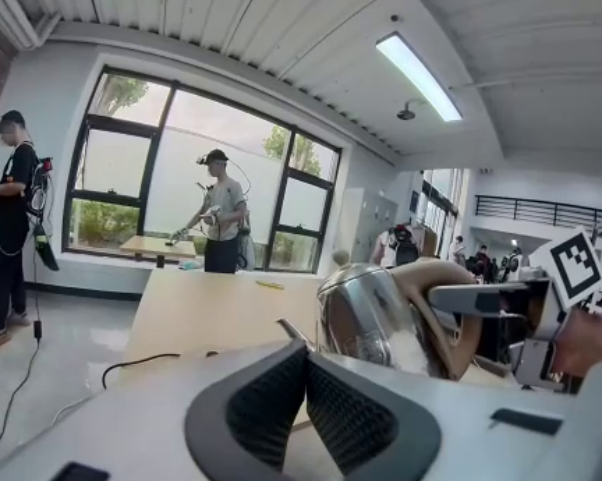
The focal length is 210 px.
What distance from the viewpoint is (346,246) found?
296.7 cm

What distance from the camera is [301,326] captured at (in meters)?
0.71

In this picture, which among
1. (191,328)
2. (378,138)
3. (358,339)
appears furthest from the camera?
(378,138)

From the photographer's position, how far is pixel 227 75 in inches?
78.30

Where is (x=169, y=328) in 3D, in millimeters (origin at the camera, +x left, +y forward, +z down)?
(376, 516, 246)

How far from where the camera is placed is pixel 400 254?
242.9 centimetres

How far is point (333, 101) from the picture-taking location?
252.2 centimetres

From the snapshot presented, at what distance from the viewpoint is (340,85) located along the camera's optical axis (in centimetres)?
217.0

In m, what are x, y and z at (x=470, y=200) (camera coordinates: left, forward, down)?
(-4.351, 4.541, -1.094)

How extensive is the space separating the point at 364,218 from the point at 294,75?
2.02 meters

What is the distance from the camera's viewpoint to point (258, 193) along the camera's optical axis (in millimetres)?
2785

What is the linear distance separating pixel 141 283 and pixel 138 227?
24.42 inches

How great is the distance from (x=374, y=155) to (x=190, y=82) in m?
2.93

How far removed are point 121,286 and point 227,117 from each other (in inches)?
92.19

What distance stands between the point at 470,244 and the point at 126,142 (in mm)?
7128

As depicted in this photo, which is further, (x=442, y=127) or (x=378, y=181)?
(x=378, y=181)

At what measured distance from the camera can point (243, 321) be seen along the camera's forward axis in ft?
2.20

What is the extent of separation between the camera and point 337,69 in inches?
74.43

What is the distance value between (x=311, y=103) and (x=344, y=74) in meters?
0.67

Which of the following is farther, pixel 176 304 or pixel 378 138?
pixel 378 138

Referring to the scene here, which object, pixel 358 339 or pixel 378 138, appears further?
pixel 378 138

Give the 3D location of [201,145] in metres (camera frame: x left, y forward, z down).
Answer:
(1.194, 2.308, -1.148)

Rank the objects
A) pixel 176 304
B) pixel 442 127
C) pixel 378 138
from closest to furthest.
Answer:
pixel 176 304 → pixel 442 127 → pixel 378 138
